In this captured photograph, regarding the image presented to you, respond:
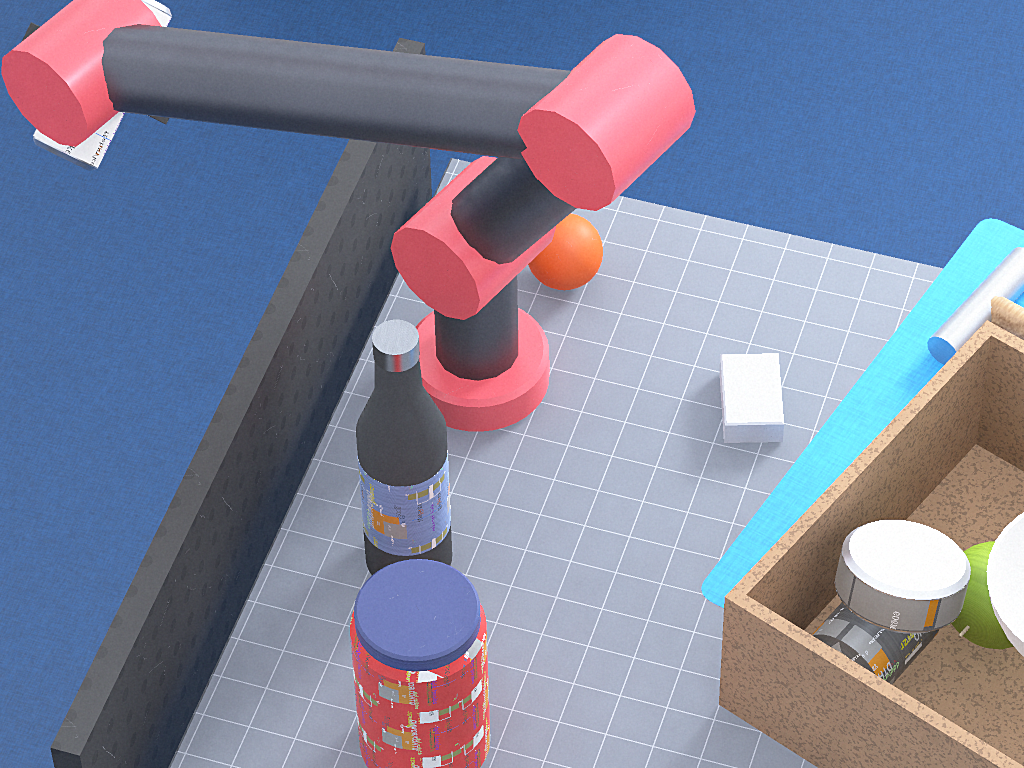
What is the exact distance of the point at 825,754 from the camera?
2.252 meters

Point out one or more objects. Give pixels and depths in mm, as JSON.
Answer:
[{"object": "block", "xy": [751, 398], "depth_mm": 2445}, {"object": "ball", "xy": [569, 255], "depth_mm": 2503}]

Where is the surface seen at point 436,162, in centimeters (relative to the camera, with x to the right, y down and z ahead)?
(-8.4, -24.5, 382.4)

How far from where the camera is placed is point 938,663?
2.318m

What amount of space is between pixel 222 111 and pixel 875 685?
1.851 ft

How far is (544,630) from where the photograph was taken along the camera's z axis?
234.4 cm

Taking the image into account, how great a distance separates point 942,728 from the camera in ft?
7.030

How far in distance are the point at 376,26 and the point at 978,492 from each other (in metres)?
1.697

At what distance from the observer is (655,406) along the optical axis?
247.1cm

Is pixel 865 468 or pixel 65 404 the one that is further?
pixel 65 404

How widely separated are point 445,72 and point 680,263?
408 mm

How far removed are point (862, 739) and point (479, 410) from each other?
39.4 centimetres

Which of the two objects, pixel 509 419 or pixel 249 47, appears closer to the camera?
pixel 249 47

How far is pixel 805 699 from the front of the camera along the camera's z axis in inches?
87.59

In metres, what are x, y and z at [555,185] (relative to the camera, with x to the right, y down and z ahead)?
(0.028, -0.126, 2.192)

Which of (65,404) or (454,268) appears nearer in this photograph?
(454,268)

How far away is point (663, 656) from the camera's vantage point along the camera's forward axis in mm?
2329

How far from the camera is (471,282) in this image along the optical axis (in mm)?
2329
